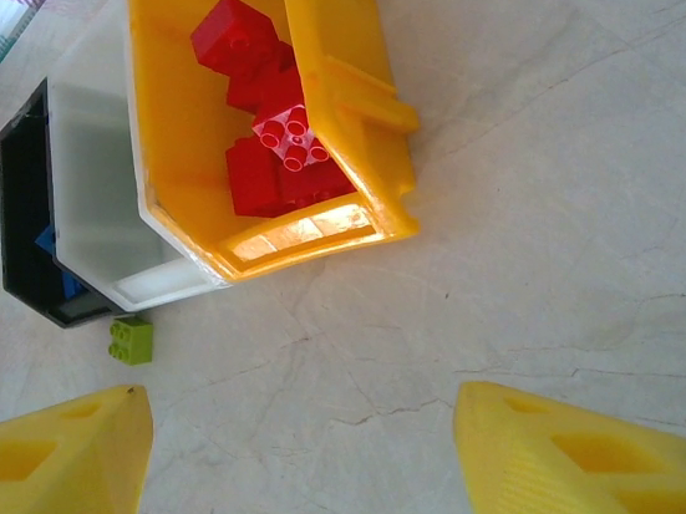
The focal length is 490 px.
sideways move to the small green lego (meters) = left 0.129
the white bin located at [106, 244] separation from fingertips (meters) = 0.289
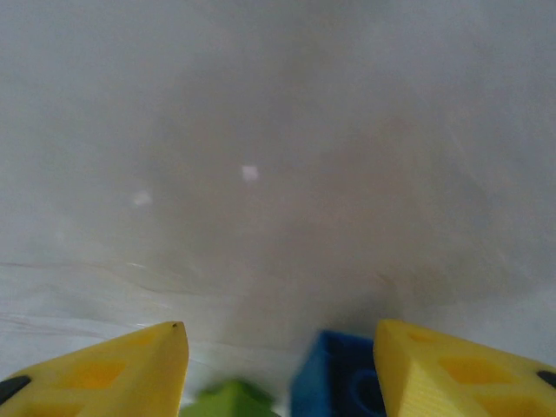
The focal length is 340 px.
sideways move to the blue lego (meters) = right 0.015
